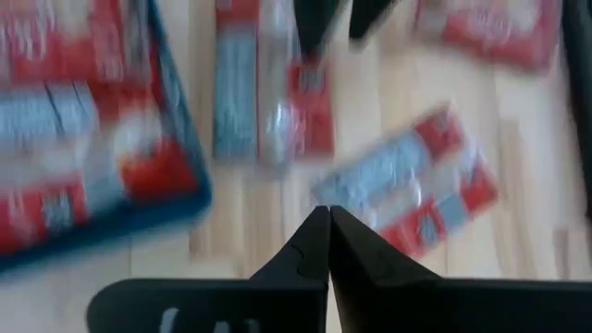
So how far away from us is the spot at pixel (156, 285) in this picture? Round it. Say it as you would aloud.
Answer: three centimetres
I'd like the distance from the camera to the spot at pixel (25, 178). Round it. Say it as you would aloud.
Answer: nineteen centimetres
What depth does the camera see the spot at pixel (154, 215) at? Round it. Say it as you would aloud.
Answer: twenty centimetres
